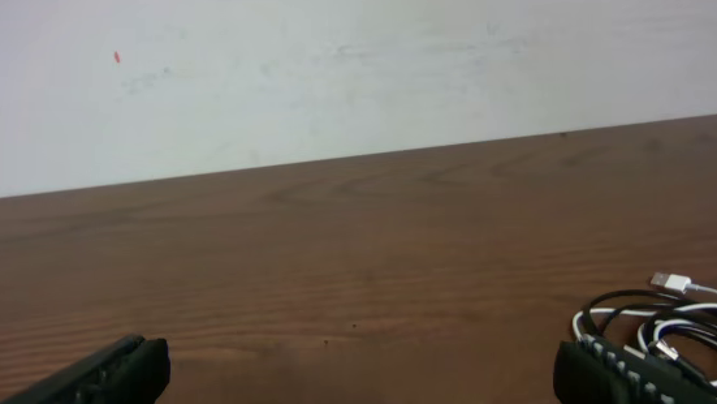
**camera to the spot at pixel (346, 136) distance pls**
610 mm

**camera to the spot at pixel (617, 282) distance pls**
357 mm

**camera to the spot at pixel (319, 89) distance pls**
575 mm

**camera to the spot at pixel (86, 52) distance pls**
516 mm

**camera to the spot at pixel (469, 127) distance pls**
631 mm

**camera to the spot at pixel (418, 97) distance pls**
599 mm

